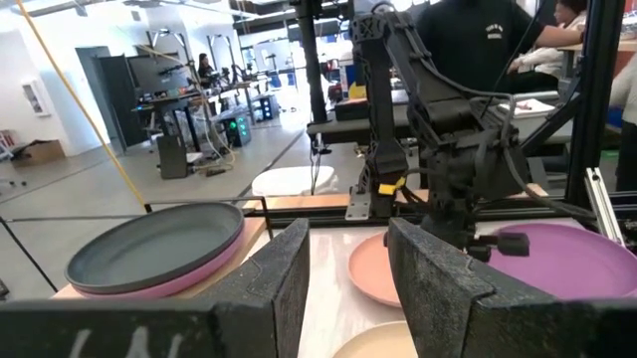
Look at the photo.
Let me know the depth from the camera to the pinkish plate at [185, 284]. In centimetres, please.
32.3 cm
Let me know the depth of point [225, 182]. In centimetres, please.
335.0 cm
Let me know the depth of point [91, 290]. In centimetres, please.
30.8 cm
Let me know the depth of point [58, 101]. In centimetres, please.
484.4 cm
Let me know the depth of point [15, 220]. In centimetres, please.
280.9 cm
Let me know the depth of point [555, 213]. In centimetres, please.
62.6 cm
